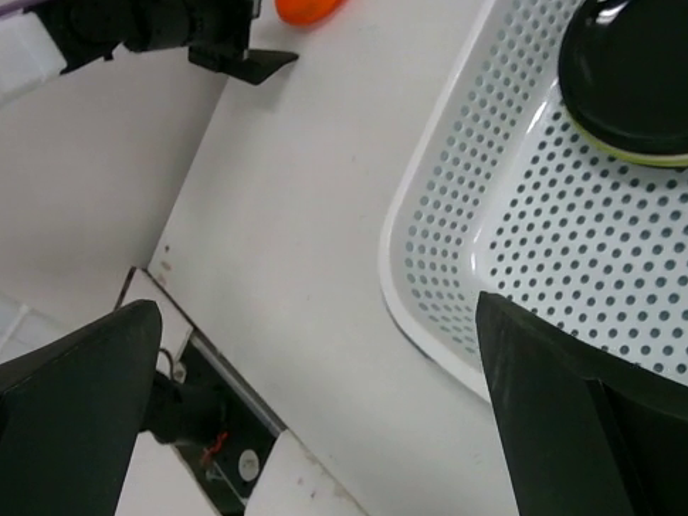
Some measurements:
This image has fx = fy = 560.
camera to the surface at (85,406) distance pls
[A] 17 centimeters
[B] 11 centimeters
B
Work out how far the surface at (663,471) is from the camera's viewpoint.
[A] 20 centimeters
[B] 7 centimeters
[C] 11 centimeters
B
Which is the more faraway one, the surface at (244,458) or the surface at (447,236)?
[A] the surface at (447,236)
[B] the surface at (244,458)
B
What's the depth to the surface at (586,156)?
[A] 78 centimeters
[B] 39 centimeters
B
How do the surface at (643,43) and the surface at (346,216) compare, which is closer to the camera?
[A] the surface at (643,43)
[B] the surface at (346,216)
A
